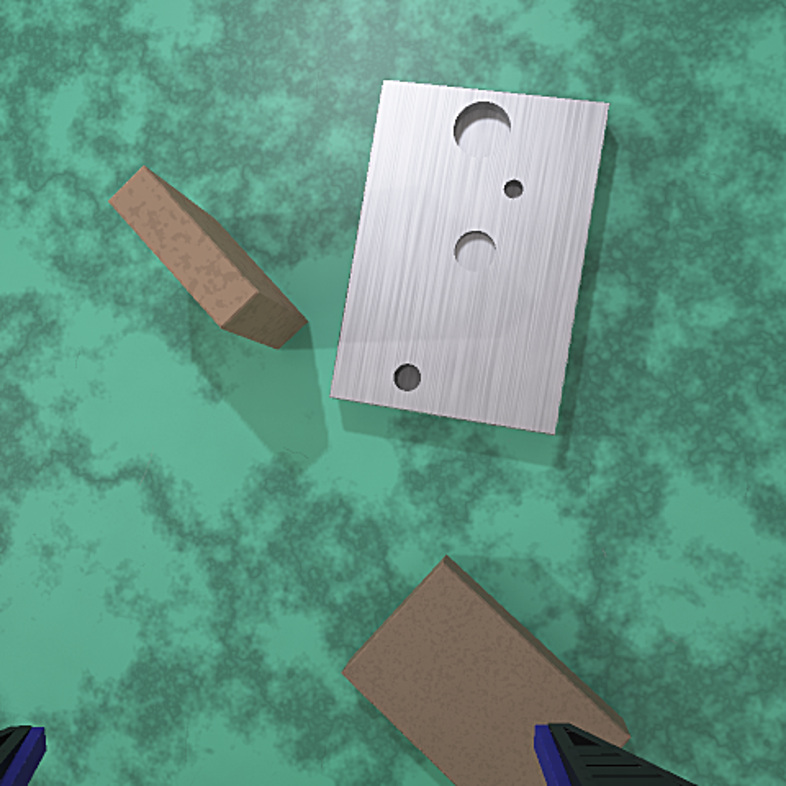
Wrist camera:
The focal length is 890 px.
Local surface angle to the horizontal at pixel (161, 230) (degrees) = 0
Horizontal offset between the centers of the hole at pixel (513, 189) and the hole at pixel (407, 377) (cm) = 9
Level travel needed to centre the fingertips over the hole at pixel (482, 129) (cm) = 19
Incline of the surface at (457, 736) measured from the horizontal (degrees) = 0
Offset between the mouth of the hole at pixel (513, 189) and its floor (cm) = 1
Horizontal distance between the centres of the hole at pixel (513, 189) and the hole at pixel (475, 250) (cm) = 3
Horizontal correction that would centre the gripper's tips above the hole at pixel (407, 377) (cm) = 8
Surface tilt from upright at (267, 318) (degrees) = 0
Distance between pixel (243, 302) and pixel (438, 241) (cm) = 10
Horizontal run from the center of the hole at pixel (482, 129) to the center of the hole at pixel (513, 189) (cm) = 3
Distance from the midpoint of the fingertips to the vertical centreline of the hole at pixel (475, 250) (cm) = 14
